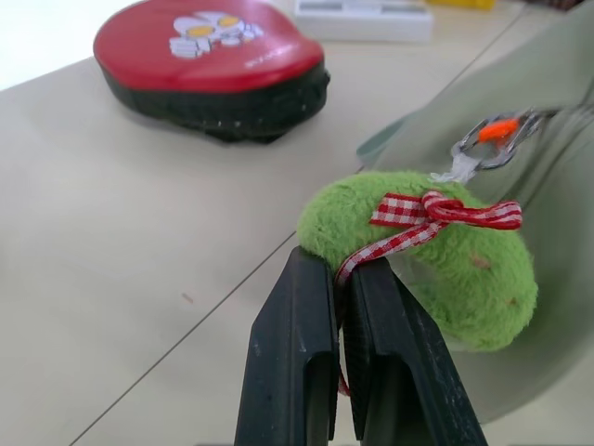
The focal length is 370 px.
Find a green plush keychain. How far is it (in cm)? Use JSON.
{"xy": [460, 255], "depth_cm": 8.5}
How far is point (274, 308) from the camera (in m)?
0.07
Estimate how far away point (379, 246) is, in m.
0.08
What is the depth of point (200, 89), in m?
0.30
